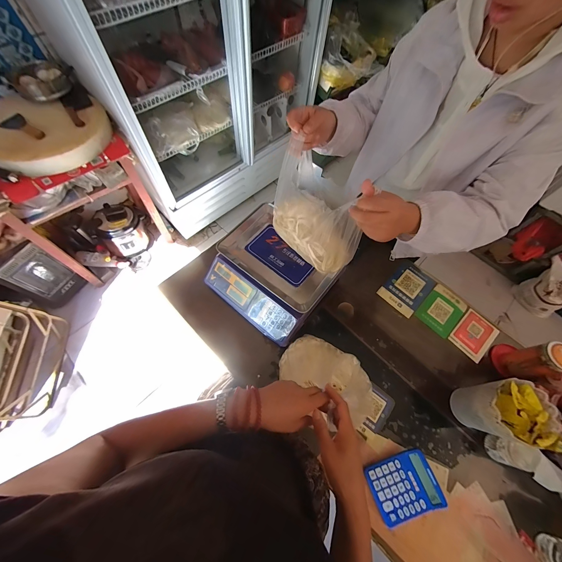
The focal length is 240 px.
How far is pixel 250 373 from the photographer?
27.58 inches

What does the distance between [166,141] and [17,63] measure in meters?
0.571

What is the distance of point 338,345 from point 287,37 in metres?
1.577

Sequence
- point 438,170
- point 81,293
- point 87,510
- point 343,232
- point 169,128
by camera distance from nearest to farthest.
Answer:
point 87,510, point 343,232, point 438,170, point 169,128, point 81,293

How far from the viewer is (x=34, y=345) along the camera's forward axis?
52.44 inches

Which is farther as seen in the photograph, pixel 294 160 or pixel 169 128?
pixel 169 128

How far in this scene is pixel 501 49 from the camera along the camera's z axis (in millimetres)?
456

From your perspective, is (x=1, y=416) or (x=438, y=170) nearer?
(x=438, y=170)

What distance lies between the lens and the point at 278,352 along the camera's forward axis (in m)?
0.714

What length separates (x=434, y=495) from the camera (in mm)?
558

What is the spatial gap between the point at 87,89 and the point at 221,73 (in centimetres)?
57.2

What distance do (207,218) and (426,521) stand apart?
1.707 metres

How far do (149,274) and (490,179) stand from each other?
5.861 feet

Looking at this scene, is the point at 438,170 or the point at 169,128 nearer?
the point at 438,170

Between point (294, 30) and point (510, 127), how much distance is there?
4.667 ft

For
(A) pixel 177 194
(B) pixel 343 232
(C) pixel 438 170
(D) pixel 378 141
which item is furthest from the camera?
(A) pixel 177 194

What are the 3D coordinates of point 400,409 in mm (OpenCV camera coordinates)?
(324, 349, 664)

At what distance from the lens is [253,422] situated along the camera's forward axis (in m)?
0.349

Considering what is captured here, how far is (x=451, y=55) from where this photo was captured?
1.621ft

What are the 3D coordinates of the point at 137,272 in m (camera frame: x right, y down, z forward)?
(-0.975, -0.058, 1.661)

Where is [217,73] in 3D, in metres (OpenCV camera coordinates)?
(-0.293, -0.959, 1.130)

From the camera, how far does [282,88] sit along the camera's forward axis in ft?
4.876

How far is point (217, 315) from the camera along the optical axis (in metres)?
0.740
